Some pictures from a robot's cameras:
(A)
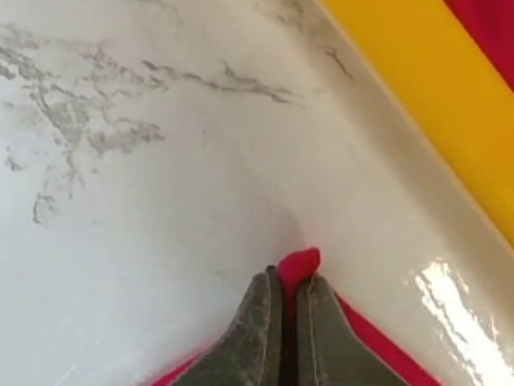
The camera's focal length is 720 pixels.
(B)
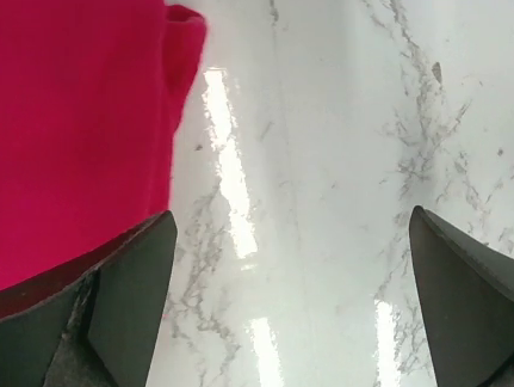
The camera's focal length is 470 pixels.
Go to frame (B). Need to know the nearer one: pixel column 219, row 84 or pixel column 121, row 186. Pixel column 121, row 186.
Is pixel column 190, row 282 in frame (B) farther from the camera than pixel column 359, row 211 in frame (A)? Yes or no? Yes.
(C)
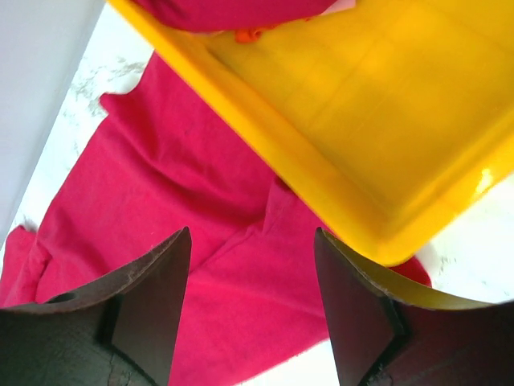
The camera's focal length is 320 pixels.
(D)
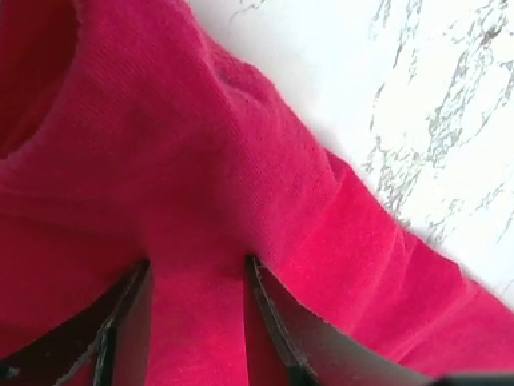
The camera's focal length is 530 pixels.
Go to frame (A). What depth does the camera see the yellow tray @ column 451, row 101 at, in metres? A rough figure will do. 0.09 meters.
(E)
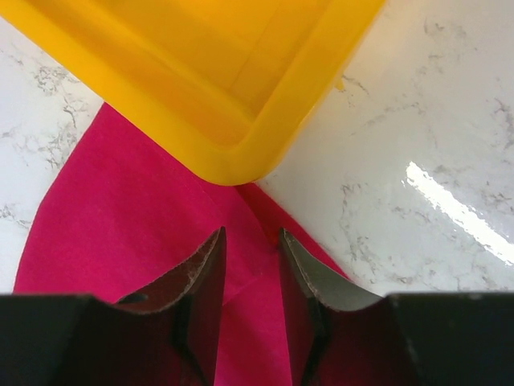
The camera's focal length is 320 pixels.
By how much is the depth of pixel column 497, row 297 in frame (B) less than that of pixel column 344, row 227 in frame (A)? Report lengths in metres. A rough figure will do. 0.07 meters.
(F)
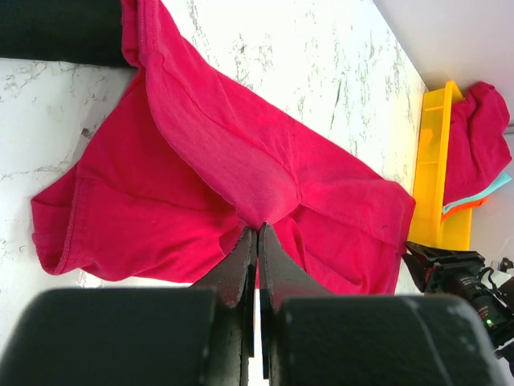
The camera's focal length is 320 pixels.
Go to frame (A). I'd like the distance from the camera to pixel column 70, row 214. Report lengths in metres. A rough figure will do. 0.16 meters.
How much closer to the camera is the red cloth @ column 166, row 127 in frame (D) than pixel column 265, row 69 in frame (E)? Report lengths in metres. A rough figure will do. 0.03 meters.
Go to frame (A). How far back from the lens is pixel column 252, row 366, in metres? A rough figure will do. 0.10 meters.
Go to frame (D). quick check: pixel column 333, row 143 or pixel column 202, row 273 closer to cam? Pixel column 202, row 273.
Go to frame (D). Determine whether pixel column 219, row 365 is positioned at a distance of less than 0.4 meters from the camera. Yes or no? Yes.
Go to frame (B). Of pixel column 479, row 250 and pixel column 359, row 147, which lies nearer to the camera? Pixel column 479, row 250.
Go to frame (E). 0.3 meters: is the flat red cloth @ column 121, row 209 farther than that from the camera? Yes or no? No.
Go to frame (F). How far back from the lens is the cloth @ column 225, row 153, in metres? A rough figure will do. 0.27 meters.
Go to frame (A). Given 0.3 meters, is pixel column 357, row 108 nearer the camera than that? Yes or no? Yes.
